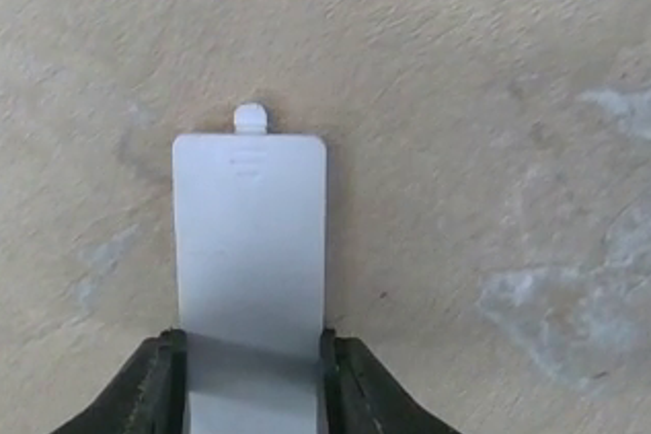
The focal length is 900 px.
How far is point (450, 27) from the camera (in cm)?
13.6
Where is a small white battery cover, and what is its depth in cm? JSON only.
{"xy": [253, 239], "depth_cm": 14.5}
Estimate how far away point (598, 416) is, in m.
0.164
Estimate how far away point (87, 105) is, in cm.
14.3
